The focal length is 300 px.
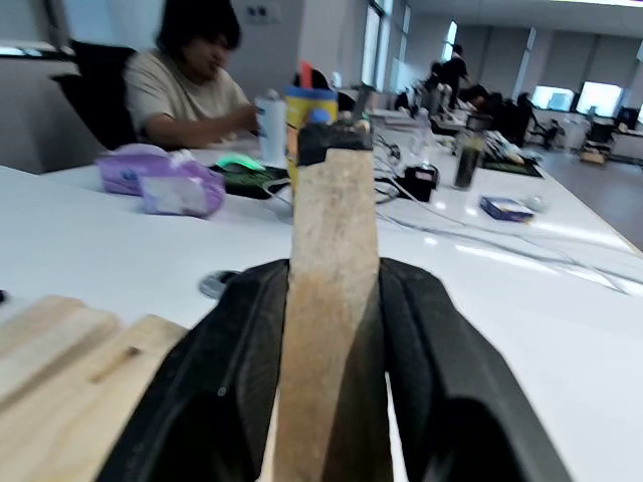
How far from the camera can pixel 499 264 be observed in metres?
0.469

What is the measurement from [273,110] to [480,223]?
633 millimetres

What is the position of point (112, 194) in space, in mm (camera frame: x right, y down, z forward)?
(-402, -118, 576)

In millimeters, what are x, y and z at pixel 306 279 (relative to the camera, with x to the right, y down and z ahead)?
(-5, 6, 85)

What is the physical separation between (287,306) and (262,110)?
0.919 metres

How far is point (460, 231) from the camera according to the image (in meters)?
0.569

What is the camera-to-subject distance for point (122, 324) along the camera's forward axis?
0.926ft

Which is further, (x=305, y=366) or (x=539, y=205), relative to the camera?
(x=539, y=205)

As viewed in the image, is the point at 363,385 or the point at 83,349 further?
the point at 83,349

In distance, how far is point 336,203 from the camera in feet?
0.317

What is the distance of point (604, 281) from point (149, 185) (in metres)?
0.704

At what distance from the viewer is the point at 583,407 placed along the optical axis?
0.811ft

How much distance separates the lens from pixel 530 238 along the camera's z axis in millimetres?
565

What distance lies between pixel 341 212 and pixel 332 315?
33mm

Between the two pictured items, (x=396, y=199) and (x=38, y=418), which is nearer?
(x=38, y=418)

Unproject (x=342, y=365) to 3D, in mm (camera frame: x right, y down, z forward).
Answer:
(4, 27, 77)

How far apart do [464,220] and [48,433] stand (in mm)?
662

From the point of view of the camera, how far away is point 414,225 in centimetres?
57.5

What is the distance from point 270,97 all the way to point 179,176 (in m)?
0.510

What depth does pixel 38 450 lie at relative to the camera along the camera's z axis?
166mm

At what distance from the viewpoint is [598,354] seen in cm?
30.5

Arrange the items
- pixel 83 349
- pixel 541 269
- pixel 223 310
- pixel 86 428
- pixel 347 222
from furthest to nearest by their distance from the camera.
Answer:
pixel 541 269
pixel 83 349
pixel 86 428
pixel 347 222
pixel 223 310

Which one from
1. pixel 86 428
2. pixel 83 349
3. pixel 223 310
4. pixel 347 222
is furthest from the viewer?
pixel 83 349
